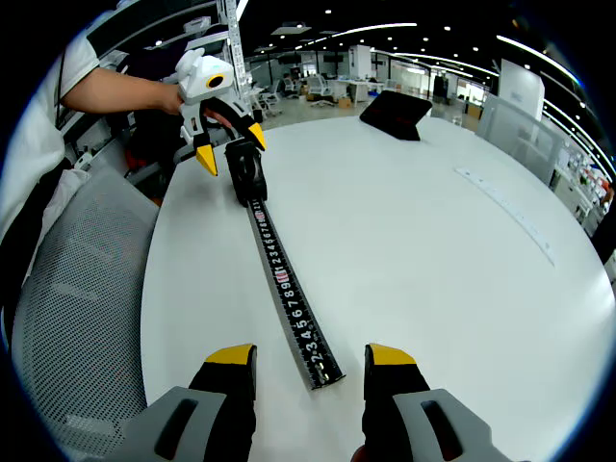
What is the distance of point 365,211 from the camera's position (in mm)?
254

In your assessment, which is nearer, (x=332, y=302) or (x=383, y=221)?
(x=332, y=302)

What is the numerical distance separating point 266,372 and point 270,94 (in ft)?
18.30

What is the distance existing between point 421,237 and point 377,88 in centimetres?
519.1

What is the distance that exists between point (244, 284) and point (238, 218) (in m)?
0.10

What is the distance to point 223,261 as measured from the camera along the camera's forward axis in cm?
21.6

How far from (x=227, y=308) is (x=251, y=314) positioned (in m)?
0.03

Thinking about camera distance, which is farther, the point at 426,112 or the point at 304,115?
the point at 304,115

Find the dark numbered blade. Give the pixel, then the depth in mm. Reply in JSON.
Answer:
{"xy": [290, 294], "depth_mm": 174}

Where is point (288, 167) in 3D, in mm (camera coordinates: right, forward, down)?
(-41, 347, -138)

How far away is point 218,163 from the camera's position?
0.42 metres

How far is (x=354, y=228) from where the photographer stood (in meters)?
0.23

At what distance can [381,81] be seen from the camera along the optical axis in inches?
149.85

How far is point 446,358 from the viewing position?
0.13 meters

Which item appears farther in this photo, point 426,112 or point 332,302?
point 426,112

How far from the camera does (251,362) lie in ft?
0.28

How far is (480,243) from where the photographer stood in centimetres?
20.6

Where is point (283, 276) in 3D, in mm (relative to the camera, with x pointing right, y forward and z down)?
(-26, 187, 30)
